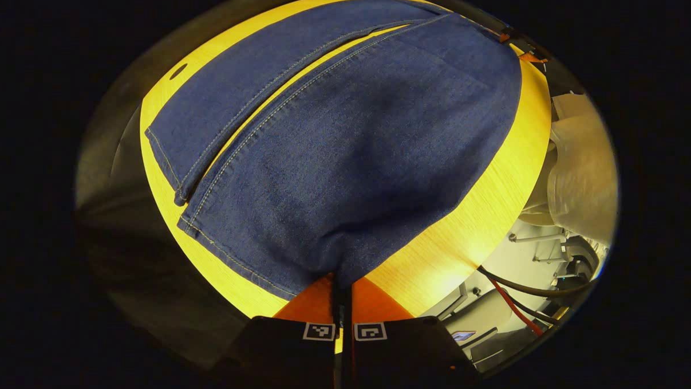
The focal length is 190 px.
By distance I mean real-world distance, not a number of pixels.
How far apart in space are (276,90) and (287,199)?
0.363ft

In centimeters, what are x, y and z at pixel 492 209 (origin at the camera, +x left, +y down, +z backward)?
(-12.0, 1.3, -11.3)

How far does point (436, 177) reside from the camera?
4.56 inches

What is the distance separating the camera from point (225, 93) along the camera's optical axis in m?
0.13

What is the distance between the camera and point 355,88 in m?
0.12

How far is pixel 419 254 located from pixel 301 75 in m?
0.19

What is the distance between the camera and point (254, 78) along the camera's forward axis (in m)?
0.13

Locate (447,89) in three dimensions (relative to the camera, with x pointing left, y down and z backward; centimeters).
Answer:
(-8.5, -9.9, -11.0)

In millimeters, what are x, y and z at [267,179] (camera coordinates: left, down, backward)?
(57, -13, -125)

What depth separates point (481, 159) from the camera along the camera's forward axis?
0.11 m

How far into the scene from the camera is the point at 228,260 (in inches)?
4.99

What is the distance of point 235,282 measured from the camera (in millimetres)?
134

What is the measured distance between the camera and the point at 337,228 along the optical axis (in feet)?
0.40

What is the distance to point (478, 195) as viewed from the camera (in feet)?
0.37

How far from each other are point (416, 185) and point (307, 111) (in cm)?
9.9

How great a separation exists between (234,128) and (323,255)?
0.14m

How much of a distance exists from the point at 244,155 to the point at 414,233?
0.14 metres
